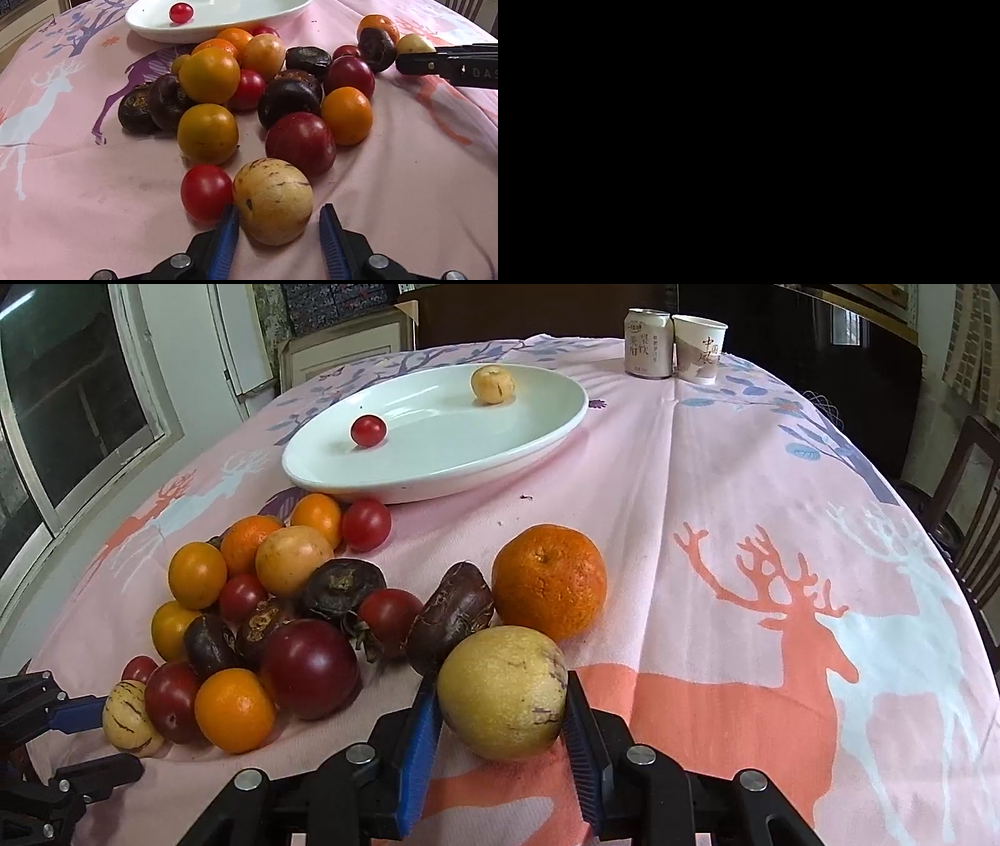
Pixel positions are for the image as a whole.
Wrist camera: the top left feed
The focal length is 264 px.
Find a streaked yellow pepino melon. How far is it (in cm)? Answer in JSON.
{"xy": [272, 201], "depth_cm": 10.7}
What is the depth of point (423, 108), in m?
0.192
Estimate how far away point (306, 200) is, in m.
0.112
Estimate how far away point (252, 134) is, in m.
0.178
